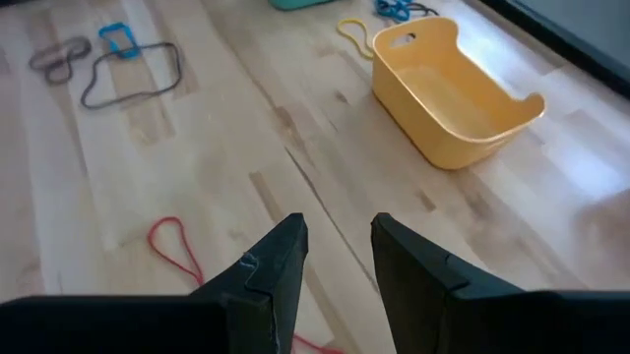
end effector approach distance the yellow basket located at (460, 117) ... 23.6 cm
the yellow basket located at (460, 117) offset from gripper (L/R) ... right: 14.1 cm
